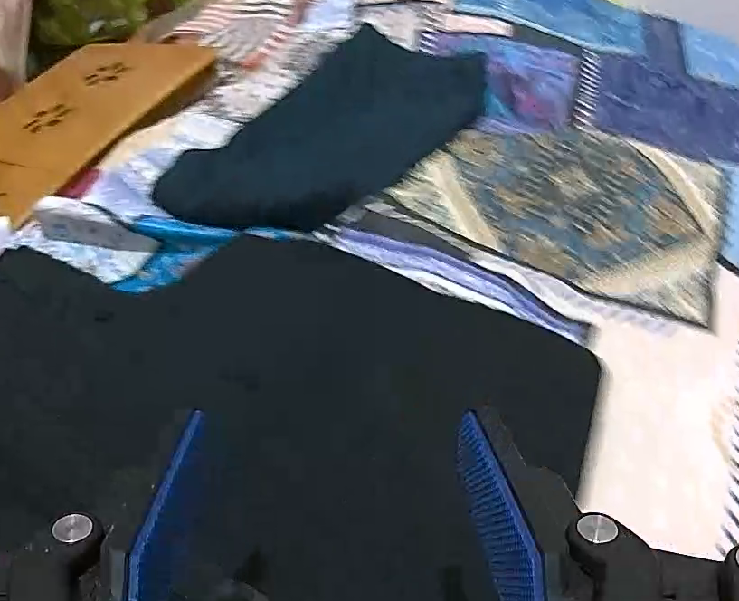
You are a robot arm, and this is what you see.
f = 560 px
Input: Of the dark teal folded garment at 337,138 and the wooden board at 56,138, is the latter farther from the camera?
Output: yes
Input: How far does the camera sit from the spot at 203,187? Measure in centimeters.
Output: 48.8 cm
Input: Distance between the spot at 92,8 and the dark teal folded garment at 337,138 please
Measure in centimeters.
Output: 132.2 cm
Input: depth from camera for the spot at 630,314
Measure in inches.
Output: 12.6 in
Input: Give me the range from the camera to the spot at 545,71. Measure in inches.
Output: 22.7 in
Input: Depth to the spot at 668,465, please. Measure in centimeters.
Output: 23.3 cm
